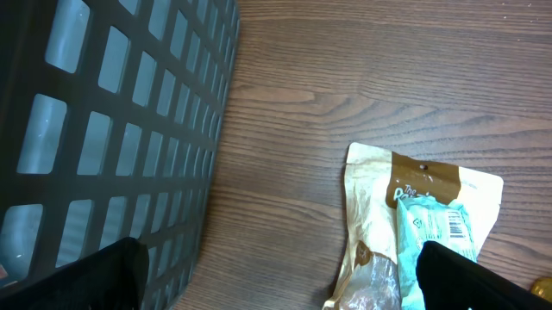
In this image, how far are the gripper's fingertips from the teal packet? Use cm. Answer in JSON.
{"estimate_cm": 20.6}
